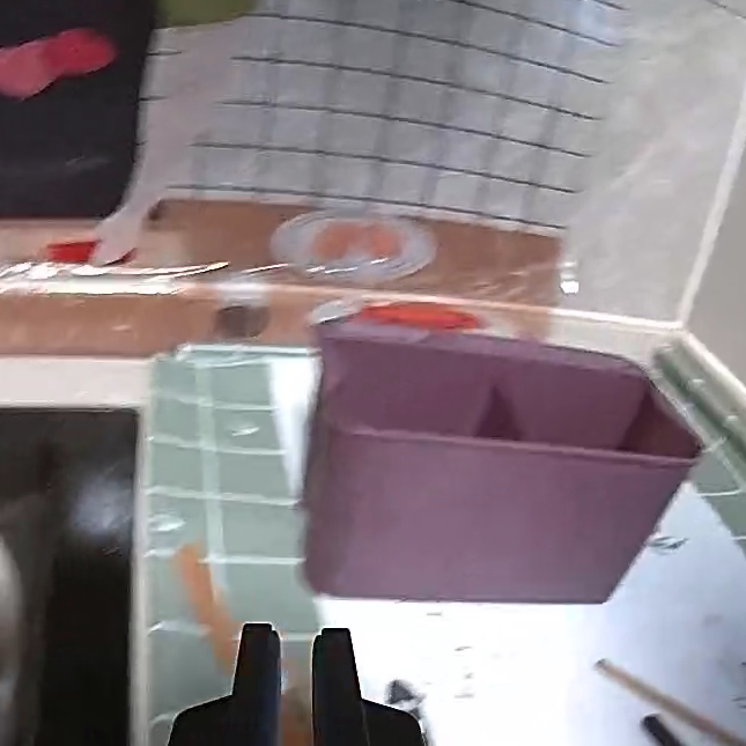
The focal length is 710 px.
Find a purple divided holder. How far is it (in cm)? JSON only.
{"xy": [471, 467], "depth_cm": 29.6}
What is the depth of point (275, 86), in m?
0.419
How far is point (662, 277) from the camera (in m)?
0.544
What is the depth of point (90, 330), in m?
0.493
